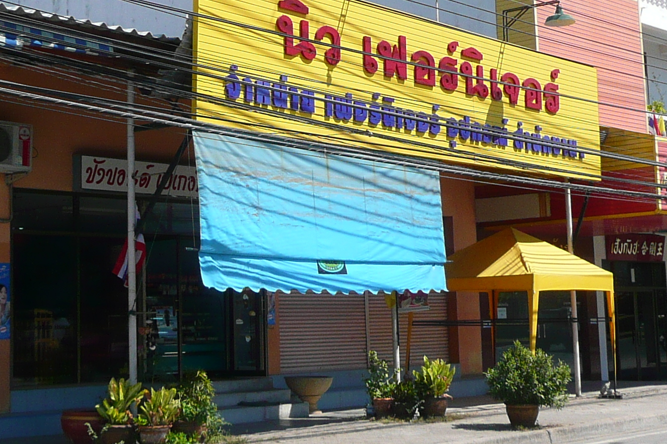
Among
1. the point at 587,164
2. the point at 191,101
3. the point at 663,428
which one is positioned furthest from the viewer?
the point at 587,164

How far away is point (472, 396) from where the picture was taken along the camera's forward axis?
21992 millimetres

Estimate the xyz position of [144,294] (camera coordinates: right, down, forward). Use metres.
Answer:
(-2.60, 1.00, 16.05)

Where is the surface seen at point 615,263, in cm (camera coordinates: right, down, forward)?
(633, 91, 2640)

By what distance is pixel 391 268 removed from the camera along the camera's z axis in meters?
17.0

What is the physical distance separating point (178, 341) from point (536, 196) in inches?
319

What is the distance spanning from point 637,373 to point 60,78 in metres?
16.6

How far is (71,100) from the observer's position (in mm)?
13198

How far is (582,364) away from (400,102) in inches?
452

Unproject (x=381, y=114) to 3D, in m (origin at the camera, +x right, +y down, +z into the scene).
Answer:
(0.71, -1.62, 17.40)

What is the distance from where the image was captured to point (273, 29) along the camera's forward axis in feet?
51.8

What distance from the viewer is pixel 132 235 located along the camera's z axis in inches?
576

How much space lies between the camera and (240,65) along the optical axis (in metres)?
15.2

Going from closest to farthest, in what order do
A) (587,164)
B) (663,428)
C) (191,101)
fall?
(191,101)
(663,428)
(587,164)

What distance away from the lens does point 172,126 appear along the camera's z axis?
1525 cm

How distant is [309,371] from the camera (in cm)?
1985

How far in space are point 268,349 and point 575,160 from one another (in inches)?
259

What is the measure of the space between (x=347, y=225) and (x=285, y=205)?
1.33 m

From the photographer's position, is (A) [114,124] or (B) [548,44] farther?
(B) [548,44]

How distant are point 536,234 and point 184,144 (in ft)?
34.0

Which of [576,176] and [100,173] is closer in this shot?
[100,173]

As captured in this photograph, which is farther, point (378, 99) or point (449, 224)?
point (449, 224)

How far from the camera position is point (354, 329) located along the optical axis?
20.9m
